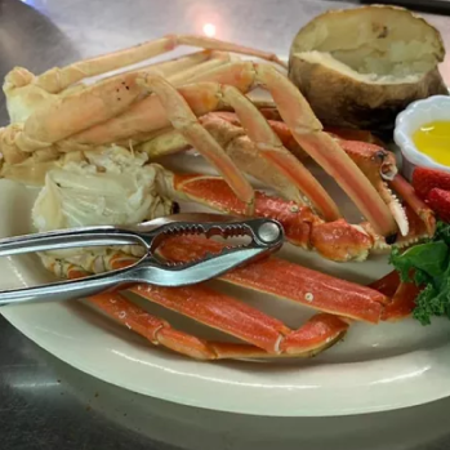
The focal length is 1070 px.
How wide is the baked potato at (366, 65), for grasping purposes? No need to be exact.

8 cm

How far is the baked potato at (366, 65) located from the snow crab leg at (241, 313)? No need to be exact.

19 cm

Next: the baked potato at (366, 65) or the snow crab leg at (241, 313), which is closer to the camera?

The snow crab leg

